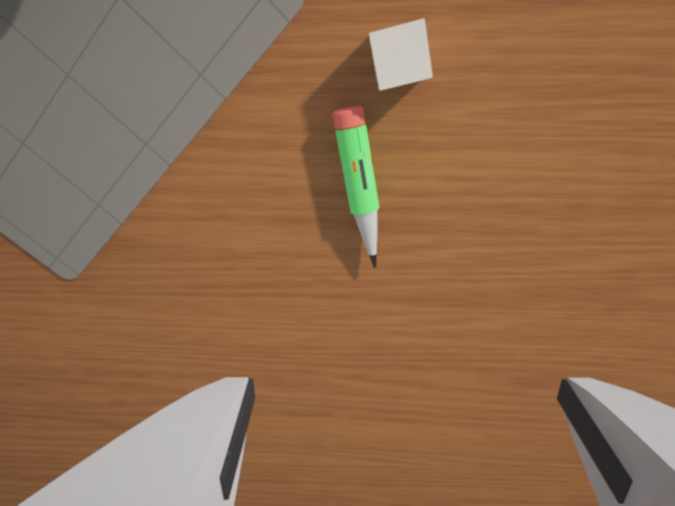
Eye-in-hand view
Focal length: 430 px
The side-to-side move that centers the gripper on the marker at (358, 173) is 0.008 m to the left.
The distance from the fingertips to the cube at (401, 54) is 0.161 m.
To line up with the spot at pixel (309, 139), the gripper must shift left.
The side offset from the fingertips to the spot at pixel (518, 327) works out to 0.101 m to the right.
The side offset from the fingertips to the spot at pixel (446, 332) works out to 0.055 m to the right.
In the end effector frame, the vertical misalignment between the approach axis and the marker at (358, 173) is 0.012 m up.
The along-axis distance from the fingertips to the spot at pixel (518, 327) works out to 0.161 m.
